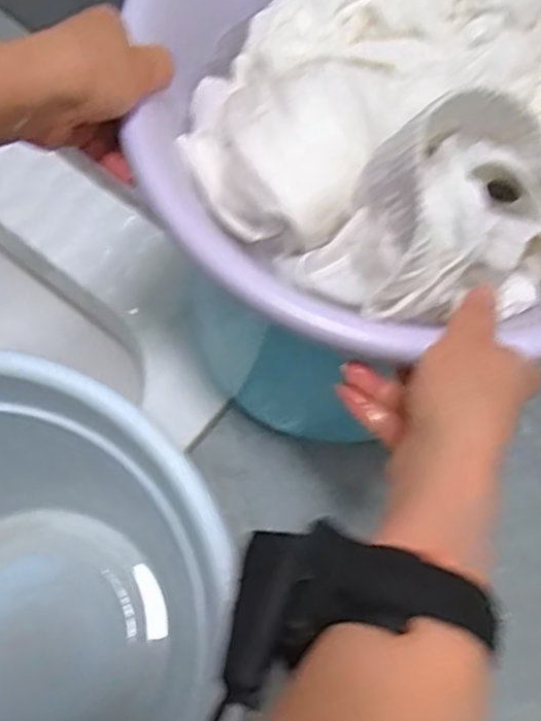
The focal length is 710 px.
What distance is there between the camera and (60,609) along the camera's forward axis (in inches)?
23.49

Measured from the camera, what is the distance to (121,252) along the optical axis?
0.754 metres

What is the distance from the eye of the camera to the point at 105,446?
427mm

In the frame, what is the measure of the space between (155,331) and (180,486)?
0.359 meters

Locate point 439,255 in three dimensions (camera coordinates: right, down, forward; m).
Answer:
(0.084, -0.051, 0.398)

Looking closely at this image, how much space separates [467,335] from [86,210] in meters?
0.540

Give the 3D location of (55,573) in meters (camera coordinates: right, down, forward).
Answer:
(-0.198, 0.195, 0.607)

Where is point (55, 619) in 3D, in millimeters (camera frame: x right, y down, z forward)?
(-196, 235, 593)

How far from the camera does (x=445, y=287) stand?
0.392 meters

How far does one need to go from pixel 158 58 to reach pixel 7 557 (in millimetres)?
431

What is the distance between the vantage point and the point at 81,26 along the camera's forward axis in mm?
379

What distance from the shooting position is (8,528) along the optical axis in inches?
24.19

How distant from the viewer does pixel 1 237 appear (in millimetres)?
756

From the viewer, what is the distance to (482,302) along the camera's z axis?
372 mm

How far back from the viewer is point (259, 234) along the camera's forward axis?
1.464 feet
